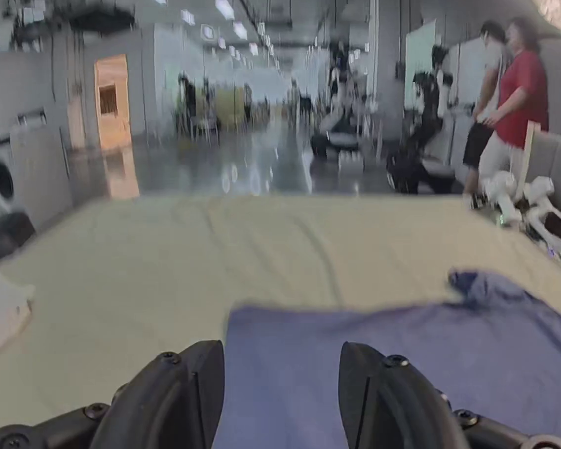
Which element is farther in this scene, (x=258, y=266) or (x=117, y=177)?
(x=117, y=177)

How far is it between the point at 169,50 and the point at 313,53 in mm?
3576

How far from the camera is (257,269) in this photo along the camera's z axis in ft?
1.895

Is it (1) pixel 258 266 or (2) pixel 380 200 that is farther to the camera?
(2) pixel 380 200

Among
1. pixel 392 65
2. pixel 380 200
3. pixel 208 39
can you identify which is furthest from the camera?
pixel 208 39

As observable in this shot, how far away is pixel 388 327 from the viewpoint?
41.7 cm

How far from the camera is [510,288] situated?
0.468 m

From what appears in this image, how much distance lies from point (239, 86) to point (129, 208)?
6.515m

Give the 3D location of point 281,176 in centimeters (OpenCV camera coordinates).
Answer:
(1.1, -55.8, 324.2)

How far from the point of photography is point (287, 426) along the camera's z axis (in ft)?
0.890

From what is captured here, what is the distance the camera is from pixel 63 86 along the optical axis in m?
4.821

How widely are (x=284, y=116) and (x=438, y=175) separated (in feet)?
15.516

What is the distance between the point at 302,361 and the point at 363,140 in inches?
165.43

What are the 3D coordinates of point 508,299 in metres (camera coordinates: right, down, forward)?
(0.475, 0.155, 0.440)

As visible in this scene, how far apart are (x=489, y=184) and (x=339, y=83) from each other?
3.218m

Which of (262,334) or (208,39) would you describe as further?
(208,39)

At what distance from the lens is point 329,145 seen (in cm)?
384.3

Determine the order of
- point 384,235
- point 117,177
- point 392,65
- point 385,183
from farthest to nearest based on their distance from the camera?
point 392,65 → point 117,177 → point 385,183 → point 384,235

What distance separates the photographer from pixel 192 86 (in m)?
6.109

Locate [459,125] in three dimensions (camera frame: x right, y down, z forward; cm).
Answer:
(221.2, -123.8, 286.9)

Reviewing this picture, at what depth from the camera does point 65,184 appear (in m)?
2.040

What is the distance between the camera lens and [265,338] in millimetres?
405

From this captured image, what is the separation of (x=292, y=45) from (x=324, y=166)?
14.684ft
